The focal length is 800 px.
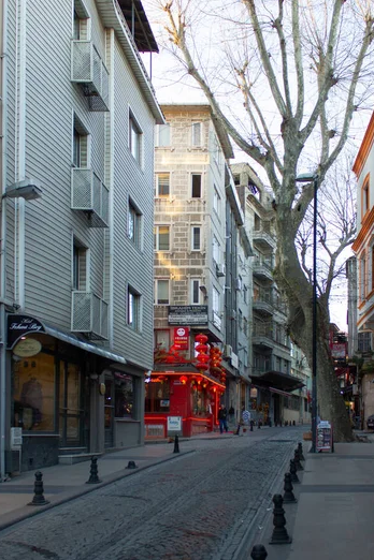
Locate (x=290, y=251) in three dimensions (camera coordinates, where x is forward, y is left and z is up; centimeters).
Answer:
(2639, -343, 94)

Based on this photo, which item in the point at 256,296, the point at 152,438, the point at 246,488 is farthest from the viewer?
the point at 256,296

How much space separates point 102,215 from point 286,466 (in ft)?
28.8

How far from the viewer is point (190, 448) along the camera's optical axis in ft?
90.8

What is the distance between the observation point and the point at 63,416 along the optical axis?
20919 mm

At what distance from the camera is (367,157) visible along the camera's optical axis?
29.2 meters

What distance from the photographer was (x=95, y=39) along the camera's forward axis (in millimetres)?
24253

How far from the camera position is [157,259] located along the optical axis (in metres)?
44.5

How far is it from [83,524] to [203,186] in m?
35.4

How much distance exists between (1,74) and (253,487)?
32.5 feet

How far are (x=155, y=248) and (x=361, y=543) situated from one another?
3621cm

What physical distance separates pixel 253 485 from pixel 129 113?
677 inches

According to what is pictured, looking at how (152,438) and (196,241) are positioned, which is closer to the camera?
(152,438)

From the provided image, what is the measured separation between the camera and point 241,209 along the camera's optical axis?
67627 mm

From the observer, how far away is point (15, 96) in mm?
17589

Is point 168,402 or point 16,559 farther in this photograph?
point 168,402

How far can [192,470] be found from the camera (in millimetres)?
18722

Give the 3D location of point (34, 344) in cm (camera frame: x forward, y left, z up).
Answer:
(1625, 310, -133)

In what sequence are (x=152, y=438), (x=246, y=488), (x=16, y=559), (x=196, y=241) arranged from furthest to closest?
(x=196, y=241) → (x=152, y=438) → (x=246, y=488) → (x=16, y=559)

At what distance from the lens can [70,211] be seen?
21164mm

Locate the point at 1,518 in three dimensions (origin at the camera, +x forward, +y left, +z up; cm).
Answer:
(1110, 258, -333)

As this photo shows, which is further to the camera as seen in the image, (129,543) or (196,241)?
(196,241)

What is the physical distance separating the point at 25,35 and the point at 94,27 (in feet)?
22.0
